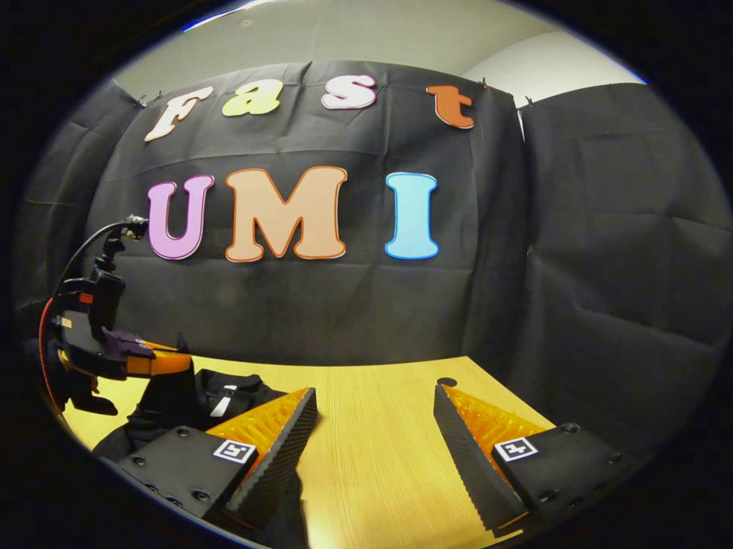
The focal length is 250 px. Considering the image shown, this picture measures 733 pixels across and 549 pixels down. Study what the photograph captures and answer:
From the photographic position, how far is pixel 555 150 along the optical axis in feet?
2.149

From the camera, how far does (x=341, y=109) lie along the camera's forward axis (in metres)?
0.659

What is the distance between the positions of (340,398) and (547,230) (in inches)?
36.50

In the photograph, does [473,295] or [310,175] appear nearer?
[310,175]

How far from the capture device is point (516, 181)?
0.773 metres

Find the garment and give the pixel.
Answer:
[167,396]

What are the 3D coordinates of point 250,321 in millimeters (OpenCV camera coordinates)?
(-340, 147, 665)

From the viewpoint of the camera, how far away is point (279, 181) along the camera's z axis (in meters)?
0.647

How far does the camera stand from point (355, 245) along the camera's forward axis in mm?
700

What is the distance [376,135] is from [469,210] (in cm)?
40.2

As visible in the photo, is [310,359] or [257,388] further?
[310,359]

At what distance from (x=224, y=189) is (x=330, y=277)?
1.463 ft

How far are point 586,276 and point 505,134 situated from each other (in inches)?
26.34

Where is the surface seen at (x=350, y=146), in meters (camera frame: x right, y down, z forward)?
(-0.050, -0.444, 0.670)

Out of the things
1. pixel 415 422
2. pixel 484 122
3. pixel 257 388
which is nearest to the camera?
pixel 415 422

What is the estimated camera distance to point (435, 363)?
2.388 feet

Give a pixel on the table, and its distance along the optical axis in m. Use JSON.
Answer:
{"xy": [376, 450], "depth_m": 0.333}

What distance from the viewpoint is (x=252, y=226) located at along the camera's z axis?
64.6cm

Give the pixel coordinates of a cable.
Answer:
(79, 250)

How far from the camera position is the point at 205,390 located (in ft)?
1.421
